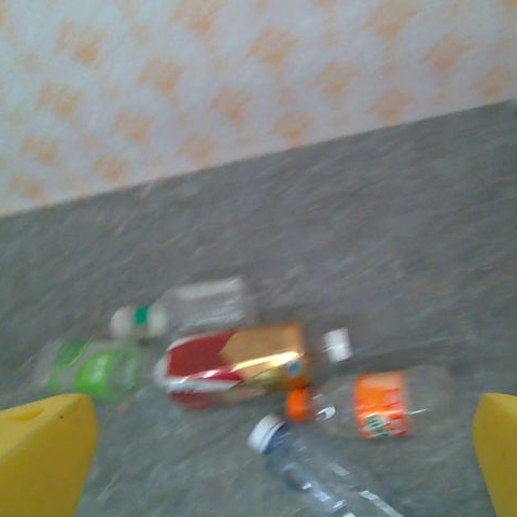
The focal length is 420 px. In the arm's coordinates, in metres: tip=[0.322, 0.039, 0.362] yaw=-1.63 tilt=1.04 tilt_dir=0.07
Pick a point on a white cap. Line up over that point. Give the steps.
White cap: pixel (337, 344)
Going straight down, the gripper lands at: (368, 497)
Offset right in the image ~ -0.014 m
Offset up in the image ~ 0.129 m
Image right, in the arm's axes = (cos(yaw), sin(yaw)) = (cos(-1.63), sin(-1.63)) = (-0.059, -0.998)
Image up, in the arm's axes = (-sin(yaw), cos(yaw)) = (0.998, -0.059)
Move = offset right * image right + offset up * image up = -0.014 * (-0.059, -0.998) + 0.129 * (0.998, -0.059) = (0.130, 0.006) m
Goal = tip + move = (0.322, 0.039) + (0.130, 0.006) = (0.452, 0.045) m
Length of the move = sqrt(0.130**2 + 0.006**2) = 0.130 m
Already lined up (within 0.02 m)? 0.130 >= 0.02, so no
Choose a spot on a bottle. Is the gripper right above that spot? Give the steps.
Bottle: pixel (411, 401)
Going straight down, the gripper lands at: (368, 497)
Offset right in the image ~ 0.047 m
Offset up in the image ~ 0.069 m
Image right, in the arm's axes = (cos(yaw), sin(yaw)) = (cos(-1.63), sin(-1.63)) = (-0.059, -0.998)
Image up, in the arm's axes = (-sin(yaw), cos(yaw)) = (0.998, -0.059)
Move = offset right * image right + offset up * image up = 0.047 * (-0.059, -0.998) + 0.069 * (0.998, -0.059) = (0.066, -0.051) m
Goal = tip + move = (0.322, 0.039) + (0.066, -0.051) = (0.388, -0.012) m
Length of the move = sqrt(0.066**2 + (-0.051)**2) = 0.083 m
Lined up (within 0.02 m)? 0.083 >= 0.02, so no
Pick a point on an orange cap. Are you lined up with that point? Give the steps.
Orange cap: pixel (298, 401)
Going straight down, the gripper lands at: (368, 497)
Offset right in the image ~ -0.057 m
Offset up in the image ~ 0.080 m
Image right, in the arm's axes = (cos(yaw), sin(yaw)) = (cos(-1.63), sin(-1.63)) = (-0.059, -0.998)
Image up, in the arm's axes = (-sin(yaw), cos(yaw)) = (0.998, -0.059)
Move = offset right * image right + offset up * image up = -0.057 * (-0.059, -0.998) + 0.080 * (0.998, -0.059) = (0.083, 0.052) m
Goal = tip + move = (0.322, 0.039) + (0.083, 0.052) = (0.405, 0.091) m
Length of the move = sqrt(0.083**2 + 0.052**2) = 0.098 m
Lined up (within 0.02 m)? 0.098 >= 0.02, so no
